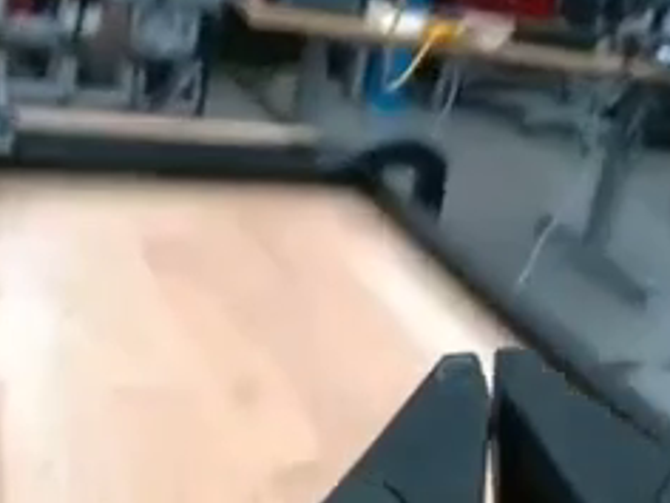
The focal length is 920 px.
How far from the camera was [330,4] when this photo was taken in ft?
7.898

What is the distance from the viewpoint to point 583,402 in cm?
8.7

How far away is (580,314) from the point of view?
280.6 centimetres

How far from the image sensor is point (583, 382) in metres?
0.510

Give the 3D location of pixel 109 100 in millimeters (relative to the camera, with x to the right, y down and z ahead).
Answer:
(-576, -389, 2386)

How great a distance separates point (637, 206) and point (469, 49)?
1.759 m

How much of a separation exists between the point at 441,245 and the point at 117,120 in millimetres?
344

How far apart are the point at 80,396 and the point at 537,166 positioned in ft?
13.380

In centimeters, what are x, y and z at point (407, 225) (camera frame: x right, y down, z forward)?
(5.8, -2.0, 71.7)

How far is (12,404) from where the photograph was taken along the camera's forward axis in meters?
0.426

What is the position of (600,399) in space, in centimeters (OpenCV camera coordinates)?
(14.6, 8.0, 49.4)

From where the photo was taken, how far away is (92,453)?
0.401 m

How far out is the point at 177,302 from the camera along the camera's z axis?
1.805ft

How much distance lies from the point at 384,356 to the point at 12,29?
1970 millimetres

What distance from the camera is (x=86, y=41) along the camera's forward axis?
2.324 m

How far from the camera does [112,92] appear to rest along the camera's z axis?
2378 mm

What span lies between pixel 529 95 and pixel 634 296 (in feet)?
7.261

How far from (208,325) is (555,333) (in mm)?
206
